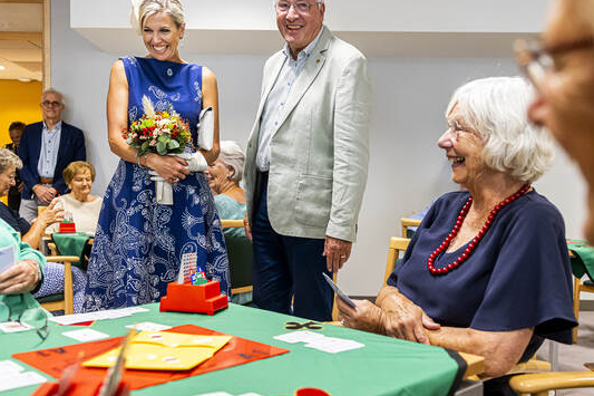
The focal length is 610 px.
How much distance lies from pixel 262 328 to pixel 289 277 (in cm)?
125

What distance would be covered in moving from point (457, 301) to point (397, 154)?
4688 millimetres

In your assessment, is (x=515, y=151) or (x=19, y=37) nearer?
(x=515, y=151)

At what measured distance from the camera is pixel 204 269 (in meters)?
2.59

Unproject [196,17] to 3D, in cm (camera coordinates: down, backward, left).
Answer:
(-155, -530, 86)

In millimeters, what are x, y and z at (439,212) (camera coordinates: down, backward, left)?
(48, -1996, -462)

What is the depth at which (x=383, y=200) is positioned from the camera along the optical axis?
20.7ft

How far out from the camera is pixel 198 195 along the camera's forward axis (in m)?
2.62

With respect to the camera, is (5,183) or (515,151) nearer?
(515,151)

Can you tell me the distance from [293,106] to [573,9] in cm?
215

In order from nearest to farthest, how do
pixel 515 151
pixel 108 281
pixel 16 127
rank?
pixel 515 151 → pixel 108 281 → pixel 16 127

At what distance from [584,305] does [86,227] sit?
4.73 m

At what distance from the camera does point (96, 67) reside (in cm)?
622

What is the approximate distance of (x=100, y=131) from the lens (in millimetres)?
6163

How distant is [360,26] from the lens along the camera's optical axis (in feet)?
17.3

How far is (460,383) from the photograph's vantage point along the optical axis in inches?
49.1

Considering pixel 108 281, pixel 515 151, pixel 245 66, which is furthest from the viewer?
pixel 245 66

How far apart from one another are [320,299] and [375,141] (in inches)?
155

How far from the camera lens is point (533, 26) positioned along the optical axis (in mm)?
5289

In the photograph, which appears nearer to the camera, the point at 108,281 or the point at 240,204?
the point at 108,281

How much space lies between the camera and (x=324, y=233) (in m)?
2.59

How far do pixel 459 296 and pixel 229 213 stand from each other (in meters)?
2.37

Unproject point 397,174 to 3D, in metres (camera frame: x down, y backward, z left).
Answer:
(-0.24, -6.31, -1.03)
